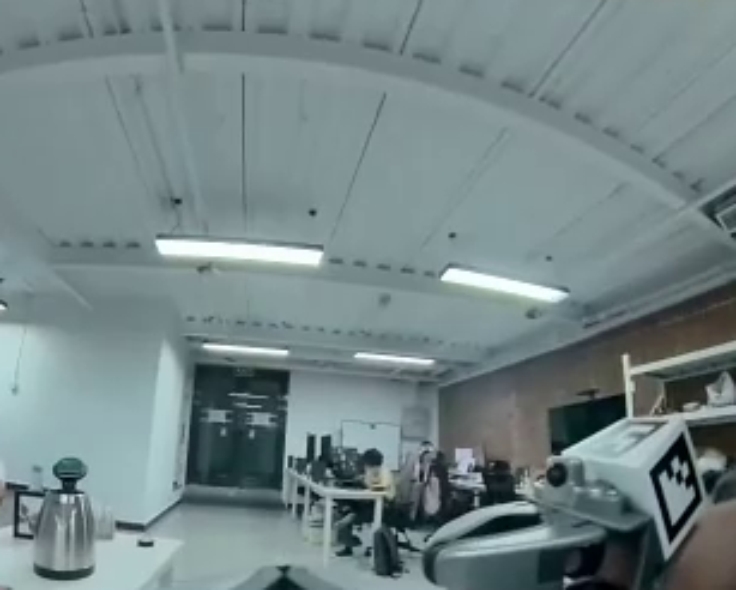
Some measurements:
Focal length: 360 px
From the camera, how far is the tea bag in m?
tea bag not found

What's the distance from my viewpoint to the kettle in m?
0.51 metres

